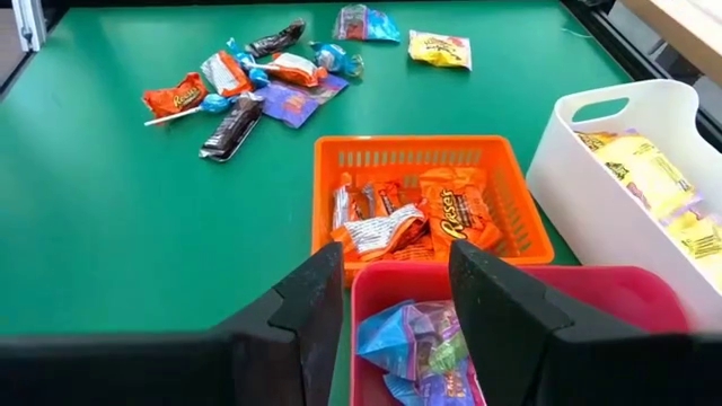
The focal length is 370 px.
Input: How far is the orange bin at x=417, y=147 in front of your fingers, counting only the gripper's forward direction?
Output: 19.2 centimeters
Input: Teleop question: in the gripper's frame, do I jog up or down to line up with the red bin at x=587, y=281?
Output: down
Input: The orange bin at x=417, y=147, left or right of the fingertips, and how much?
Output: right: 3.5 centimeters
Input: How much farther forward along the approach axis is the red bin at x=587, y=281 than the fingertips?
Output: 9.7 centimeters
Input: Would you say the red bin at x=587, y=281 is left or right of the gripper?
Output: right
